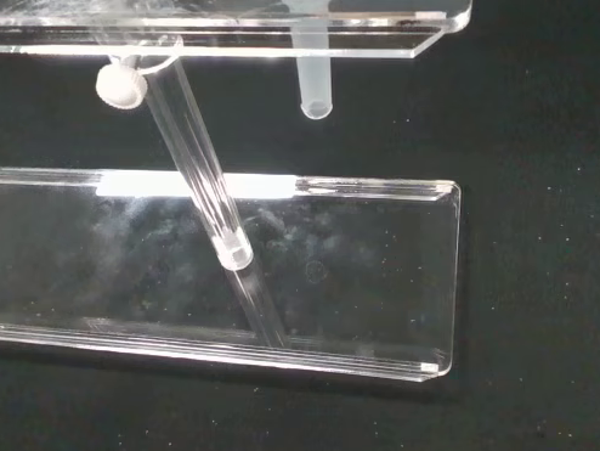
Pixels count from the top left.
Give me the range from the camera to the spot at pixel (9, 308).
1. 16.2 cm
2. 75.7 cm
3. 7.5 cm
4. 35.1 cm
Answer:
4
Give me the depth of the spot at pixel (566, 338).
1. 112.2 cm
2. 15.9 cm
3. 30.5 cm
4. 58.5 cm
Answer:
3
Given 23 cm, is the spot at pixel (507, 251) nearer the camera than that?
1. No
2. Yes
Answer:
1
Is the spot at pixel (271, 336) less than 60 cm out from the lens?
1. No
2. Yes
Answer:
2
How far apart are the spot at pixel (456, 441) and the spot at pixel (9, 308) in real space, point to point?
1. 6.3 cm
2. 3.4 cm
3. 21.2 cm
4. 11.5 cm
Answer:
3
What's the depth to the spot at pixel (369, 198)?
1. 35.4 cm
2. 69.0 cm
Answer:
1
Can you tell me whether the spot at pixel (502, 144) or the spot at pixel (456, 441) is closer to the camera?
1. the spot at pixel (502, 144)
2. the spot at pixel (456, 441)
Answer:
2
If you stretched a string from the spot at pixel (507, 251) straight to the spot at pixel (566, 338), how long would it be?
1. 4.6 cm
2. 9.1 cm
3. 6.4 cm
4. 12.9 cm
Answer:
1
